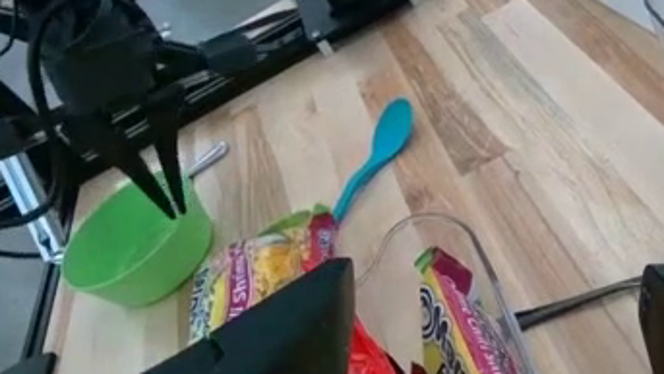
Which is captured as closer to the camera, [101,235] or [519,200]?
[519,200]

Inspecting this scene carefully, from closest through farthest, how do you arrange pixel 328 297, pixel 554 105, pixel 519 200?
pixel 328 297 < pixel 519 200 < pixel 554 105

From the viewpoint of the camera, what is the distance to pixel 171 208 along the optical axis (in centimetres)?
46.0

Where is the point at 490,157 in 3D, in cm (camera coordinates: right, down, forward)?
(11.4, -2.1, 44.2)

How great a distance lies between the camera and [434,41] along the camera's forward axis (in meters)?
0.585

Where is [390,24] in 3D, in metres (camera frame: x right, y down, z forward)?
(0.061, -0.169, 0.650)

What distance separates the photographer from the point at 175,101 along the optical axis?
43.8 centimetres

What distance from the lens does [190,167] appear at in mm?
639

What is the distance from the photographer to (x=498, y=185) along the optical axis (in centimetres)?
42.0

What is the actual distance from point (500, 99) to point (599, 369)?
0.242 meters

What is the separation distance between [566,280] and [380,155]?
0.652 ft

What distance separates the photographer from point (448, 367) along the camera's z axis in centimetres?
23.8

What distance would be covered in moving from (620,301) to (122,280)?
346 millimetres

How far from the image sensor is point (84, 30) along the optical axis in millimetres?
388

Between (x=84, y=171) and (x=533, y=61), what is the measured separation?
1.632 feet

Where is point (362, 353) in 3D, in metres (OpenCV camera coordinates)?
(0.011, 0.058, 0.222)

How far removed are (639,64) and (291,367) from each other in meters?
0.435

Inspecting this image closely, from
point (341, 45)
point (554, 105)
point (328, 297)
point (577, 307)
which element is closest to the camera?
point (328, 297)

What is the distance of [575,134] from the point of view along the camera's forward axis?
1.362 feet

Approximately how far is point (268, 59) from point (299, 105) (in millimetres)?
90

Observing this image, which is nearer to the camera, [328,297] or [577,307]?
[328,297]

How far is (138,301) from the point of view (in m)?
0.515

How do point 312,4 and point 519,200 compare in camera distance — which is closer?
point 519,200
